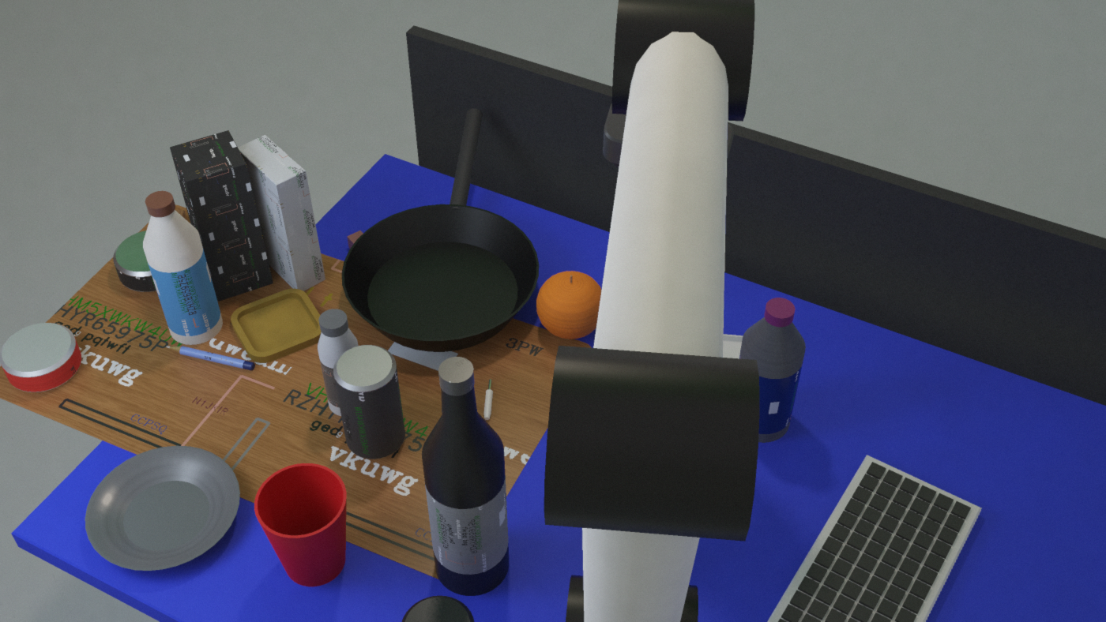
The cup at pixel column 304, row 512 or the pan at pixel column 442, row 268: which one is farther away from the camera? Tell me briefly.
The farther one is the pan.

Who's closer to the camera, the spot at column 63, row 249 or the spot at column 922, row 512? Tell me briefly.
The spot at column 922, row 512 is nearer the lens.

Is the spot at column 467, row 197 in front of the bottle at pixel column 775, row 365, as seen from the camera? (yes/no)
no

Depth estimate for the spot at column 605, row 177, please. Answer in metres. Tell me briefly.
Depth: 1.72 m.

